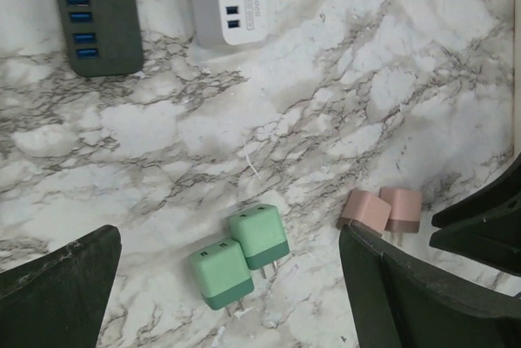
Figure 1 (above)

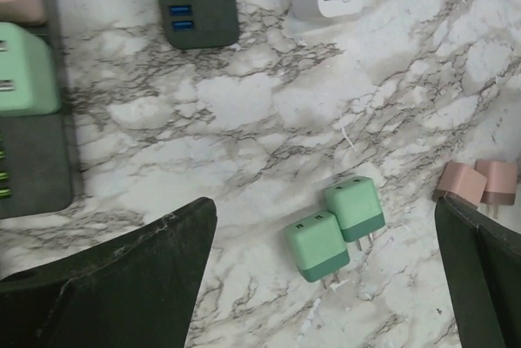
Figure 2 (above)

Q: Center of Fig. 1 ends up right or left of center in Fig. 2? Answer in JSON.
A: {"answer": "right"}
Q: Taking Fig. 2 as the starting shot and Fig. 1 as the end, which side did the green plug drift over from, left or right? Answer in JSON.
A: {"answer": "right"}
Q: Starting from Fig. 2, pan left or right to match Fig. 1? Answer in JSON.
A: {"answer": "right"}
